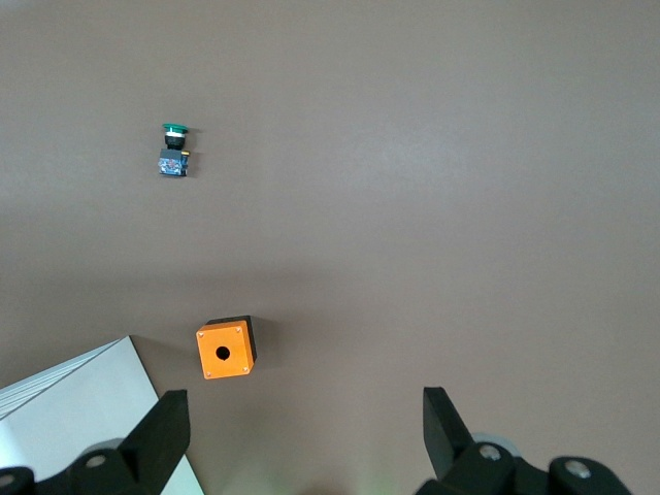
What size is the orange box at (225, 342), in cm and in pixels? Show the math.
Physical size ≈ 8.8 cm
Edge pixels: (222, 319), (231, 375)
Apparent size = √((231 − 222)² + (375 − 319)²) = 57 px
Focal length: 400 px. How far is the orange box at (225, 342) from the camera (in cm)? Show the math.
Depth = focal length × physical size ÷ apparent size = 400 × 8.8 ÷ 57 = 61.8 cm
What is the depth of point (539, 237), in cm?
64.2
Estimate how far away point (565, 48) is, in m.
0.606
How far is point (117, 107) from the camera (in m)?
0.632
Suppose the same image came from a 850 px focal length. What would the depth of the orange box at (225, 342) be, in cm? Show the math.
Depth = focal length × physical size ÷ apparent size = 850 × 8.8 ÷ 57 = 131.2 cm
